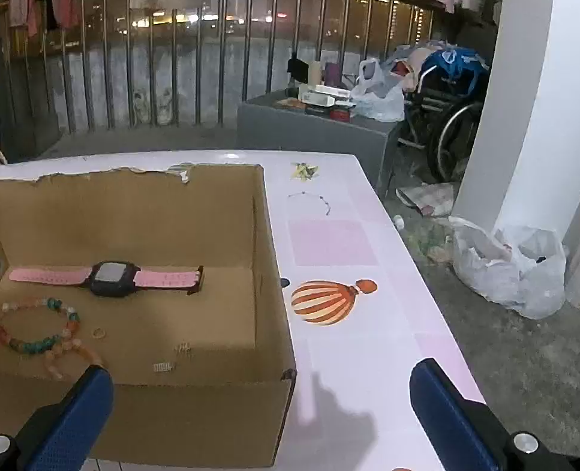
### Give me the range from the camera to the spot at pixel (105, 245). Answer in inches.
13.4 inches

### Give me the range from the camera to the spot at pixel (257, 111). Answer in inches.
49.6 inches

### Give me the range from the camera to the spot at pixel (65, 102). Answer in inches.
78.9 inches

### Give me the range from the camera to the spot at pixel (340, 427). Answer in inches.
9.3 inches

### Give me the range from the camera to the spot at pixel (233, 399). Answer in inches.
5.8 inches

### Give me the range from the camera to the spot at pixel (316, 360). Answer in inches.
11.3 inches

